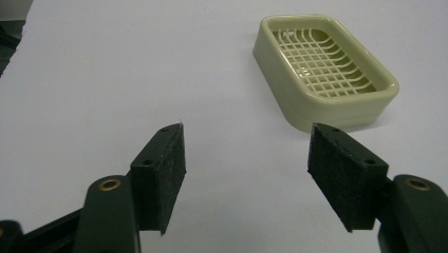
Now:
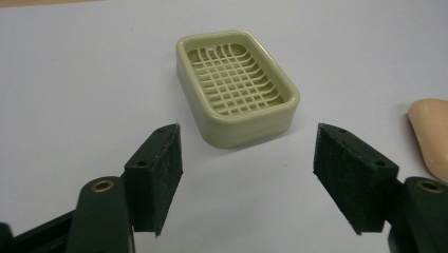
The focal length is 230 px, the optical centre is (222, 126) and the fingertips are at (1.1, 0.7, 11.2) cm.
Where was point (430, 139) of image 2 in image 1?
out of view
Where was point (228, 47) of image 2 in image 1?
[309, 33]
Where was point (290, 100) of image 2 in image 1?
[385, 89]
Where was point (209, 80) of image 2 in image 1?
[293, 62]
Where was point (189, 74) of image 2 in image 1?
[278, 52]
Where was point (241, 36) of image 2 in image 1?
[324, 21]
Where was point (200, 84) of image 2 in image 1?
[290, 63]
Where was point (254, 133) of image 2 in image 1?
[343, 120]
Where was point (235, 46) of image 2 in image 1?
[315, 32]
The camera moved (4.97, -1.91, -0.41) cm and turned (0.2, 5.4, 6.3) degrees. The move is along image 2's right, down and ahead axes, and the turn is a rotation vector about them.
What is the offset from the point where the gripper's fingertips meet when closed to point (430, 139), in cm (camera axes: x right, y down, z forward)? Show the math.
Same point in image 1: out of view, so can't triangulate
Estimated depth ≈ 18.8 cm
Right of the camera ≈ 17.2 cm
Down from the camera ≈ 1.1 cm
Offset = (right, down, depth) - fingertips = (17.2, 1.1, 18.8) - (1.1, 0.7, 11.2) = (16.1, 0.4, 7.6) cm
Would the fingertips close on that exact spot? no
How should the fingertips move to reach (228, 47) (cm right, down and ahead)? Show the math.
Same point in image 1: (309, 33)
Lens distortion: small
Without the rotation = (309, 33) rotated by (-0.2, -5.4, -6.3) degrees = (275, 29)
Shift in x = 275 - 228 = 47 px
Pixels from centre = 275 - 222 = 53 px
Depth = (focal length × move right - pixels from centre × move ahead) / shift = (230 × 4.97 - 53 × (-0.41)) / 47 = (1143.1 - (-21.73)) / 47 = 1164.83 / 47 = 24.8 cm
Right of the camera = (x - centre x) × depth / focal length = (228 - 222) × 24.8 / 230 = 0.6 cm
Down from the camera = (y - centre y) × depth / focal length = (47 - 126) × 24.8 / 230 = -8.5 cm
Offset = (right, down, depth) - fingertips = (0.6, -8.5, 24.8) - (1.1, 0.7, 11.2) = (-0.5, -9.2, 13.6) cm
Would the fingertips close on that exact spot? no
